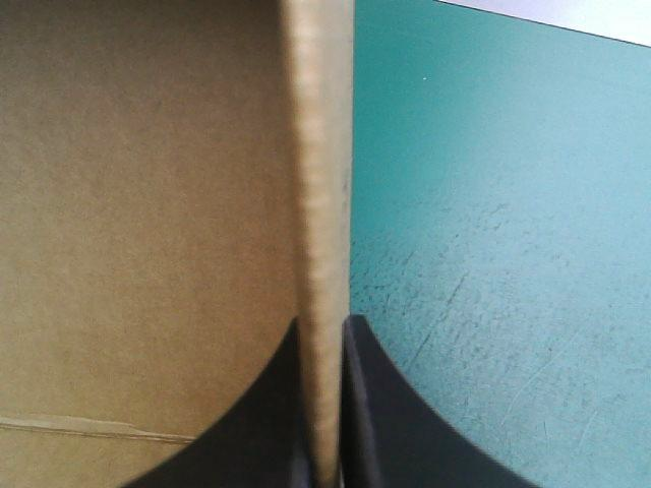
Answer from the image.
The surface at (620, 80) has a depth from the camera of 467 mm.
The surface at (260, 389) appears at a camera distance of 86 mm.
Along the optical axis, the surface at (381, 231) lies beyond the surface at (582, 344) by 73 mm.
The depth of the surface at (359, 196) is 466 mm.
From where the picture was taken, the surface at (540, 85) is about 482 mm away.
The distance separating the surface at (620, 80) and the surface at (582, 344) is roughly 253 mm.
